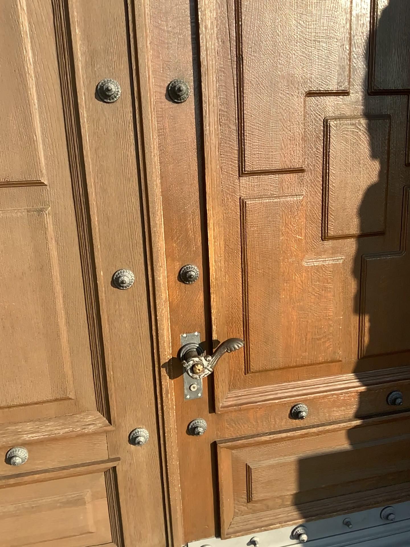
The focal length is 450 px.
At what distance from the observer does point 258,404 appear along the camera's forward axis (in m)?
1.53

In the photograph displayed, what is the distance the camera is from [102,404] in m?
1.42

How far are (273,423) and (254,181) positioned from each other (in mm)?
824

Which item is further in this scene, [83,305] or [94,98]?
[83,305]

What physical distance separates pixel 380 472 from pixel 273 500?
0.43 metres

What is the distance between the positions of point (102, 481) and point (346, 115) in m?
1.40

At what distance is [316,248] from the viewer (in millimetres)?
1458

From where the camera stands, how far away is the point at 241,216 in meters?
1.39

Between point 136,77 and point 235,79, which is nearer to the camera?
point 136,77

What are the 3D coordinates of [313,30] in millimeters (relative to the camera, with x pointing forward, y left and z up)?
(1302, -315, 681)

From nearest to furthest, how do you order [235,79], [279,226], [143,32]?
[143,32] → [235,79] → [279,226]

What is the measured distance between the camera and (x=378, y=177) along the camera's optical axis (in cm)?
144

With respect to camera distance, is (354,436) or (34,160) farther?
(354,436)

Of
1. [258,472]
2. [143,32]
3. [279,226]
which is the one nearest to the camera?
[143,32]

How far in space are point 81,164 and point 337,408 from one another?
1179mm

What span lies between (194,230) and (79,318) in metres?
0.43

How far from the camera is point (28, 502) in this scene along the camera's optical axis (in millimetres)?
1455

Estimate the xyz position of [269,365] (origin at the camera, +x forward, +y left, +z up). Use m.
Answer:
(1.52, -0.22, -0.33)

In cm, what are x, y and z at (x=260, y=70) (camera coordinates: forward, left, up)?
(129, -16, 56)

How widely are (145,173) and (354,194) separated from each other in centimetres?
67

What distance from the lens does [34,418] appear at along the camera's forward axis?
4.56ft

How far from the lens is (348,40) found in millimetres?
1337

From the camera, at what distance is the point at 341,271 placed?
1.50 meters
